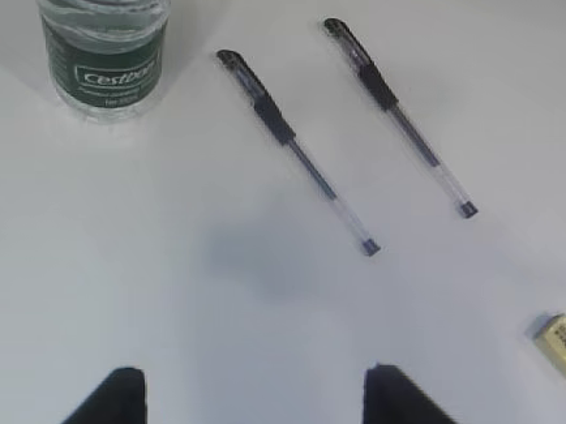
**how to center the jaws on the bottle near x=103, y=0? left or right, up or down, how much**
61 mm to the left and 71 mm up, then it's aligned.

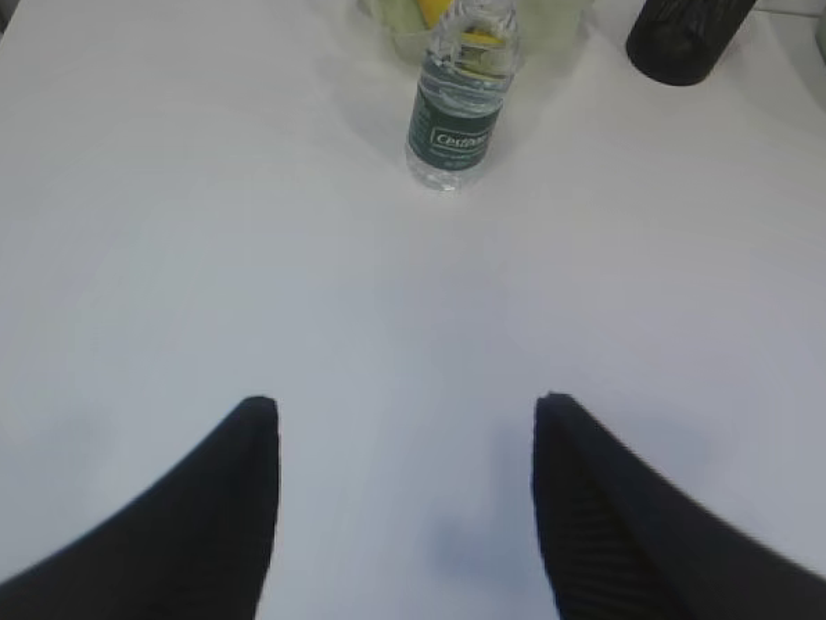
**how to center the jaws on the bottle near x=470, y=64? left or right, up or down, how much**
41 mm to the right and 37 mm up, then it's aligned.

